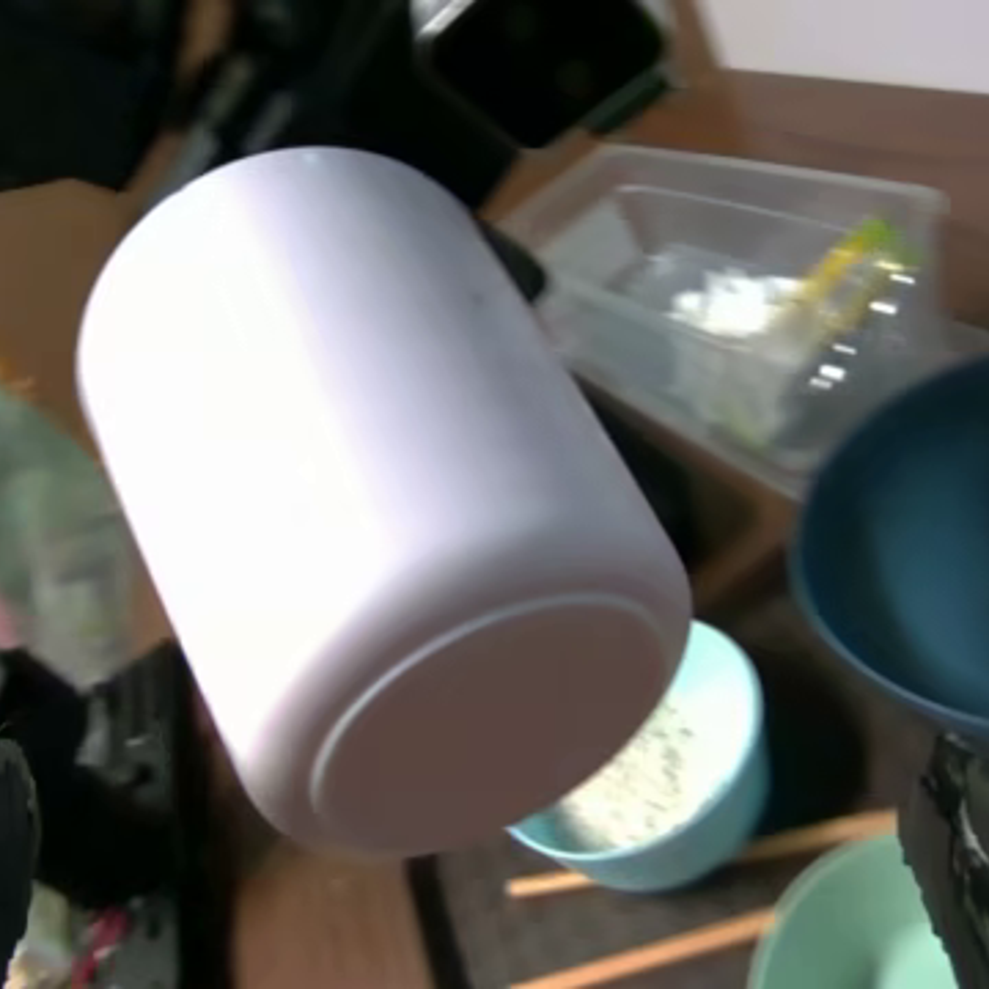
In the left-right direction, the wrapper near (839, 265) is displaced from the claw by 8 in right.
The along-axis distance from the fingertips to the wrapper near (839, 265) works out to 16 in.
